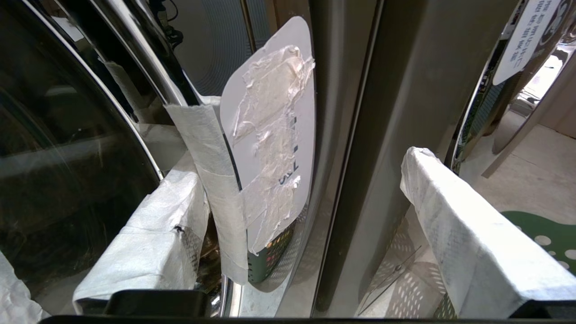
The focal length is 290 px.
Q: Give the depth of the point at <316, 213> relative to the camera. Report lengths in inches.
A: Close to 13.2in.
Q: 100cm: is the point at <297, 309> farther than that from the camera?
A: no
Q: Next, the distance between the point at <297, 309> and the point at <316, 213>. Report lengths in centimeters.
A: The distance is about 23.3cm.
